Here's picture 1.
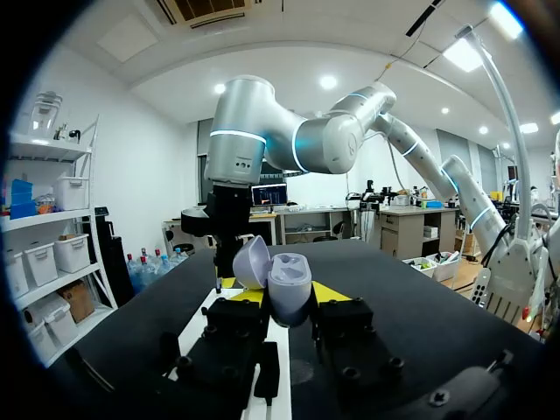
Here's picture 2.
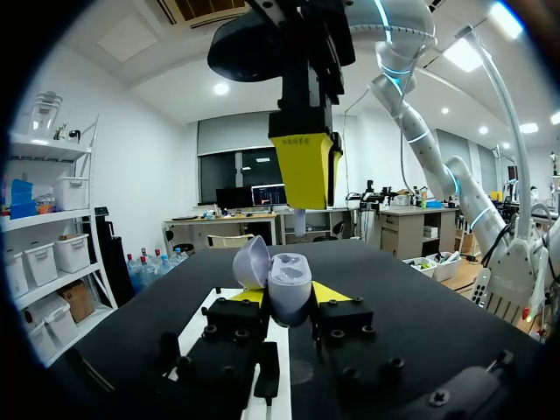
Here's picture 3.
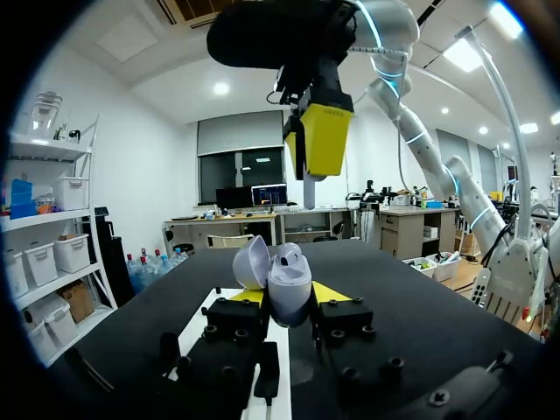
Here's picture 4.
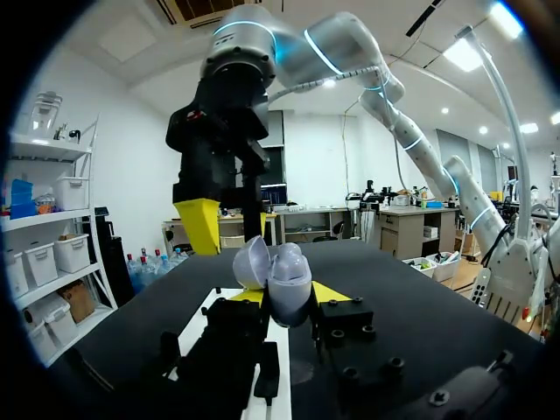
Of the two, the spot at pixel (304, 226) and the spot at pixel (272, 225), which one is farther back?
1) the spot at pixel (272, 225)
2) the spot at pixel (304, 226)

2) the spot at pixel (304, 226)

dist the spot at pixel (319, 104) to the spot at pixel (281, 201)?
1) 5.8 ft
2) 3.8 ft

1) 5.8 ft

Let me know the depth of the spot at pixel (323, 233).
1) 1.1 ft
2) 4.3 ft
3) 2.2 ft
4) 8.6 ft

4) 8.6 ft

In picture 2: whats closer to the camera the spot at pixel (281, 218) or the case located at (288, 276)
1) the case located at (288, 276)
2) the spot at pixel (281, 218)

1) the case located at (288, 276)

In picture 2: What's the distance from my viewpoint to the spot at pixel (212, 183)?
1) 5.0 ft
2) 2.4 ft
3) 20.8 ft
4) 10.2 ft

4) 10.2 ft

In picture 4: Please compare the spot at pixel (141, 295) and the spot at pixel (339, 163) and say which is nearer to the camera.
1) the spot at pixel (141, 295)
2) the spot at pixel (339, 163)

1) the spot at pixel (141, 295)

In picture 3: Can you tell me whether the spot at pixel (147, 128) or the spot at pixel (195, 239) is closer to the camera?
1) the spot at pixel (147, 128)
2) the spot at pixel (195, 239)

1) the spot at pixel (147, 128)

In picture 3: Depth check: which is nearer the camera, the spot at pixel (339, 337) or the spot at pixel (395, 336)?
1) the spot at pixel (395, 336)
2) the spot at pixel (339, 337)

2) the spot at pixel (339, 337)

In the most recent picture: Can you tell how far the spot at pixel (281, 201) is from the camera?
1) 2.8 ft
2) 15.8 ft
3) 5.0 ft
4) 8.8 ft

4) 8.8 ft

